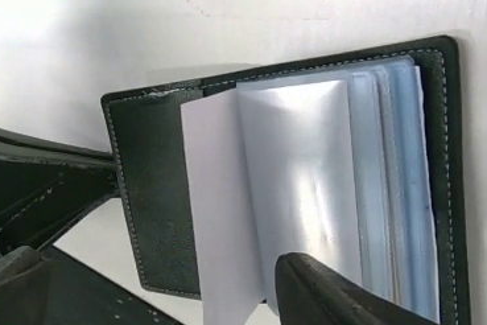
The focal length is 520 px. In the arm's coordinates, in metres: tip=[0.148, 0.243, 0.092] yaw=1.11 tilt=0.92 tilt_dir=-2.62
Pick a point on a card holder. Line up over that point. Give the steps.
Card holder: at (141, 118)
Going straight down, the gripper lands at: (300, 198)
Offset right in the picture ≈ -0.080 m
Offset up in the picture ≈ 0.016 m
Picture right, in the arm's axes = (cos(yaw), sin(yaw)) = (cos(1.11), sin(1.11)) = (0.445, 0.896)
Picture up, in the arm's axes = (-sin(yaw), cos(yaw)) = (-0.896, 0.445)
Move = offset right × picture right + offset up × picture up = -0.080 × (0.445, 0.896) + 0.016 × (-0.896, 0.445) = (-0.050, -0.065) m
Goal = tip + move = (0.148, 0.243) + (-0.050, -0.065) = (0.098, 0.178) m
Length of the move = √((-0.050)² + (-0.065)²) = 0.082 m
Lined up before the move (within 0.02 m)? 0.082 ≥ 0.02, so no
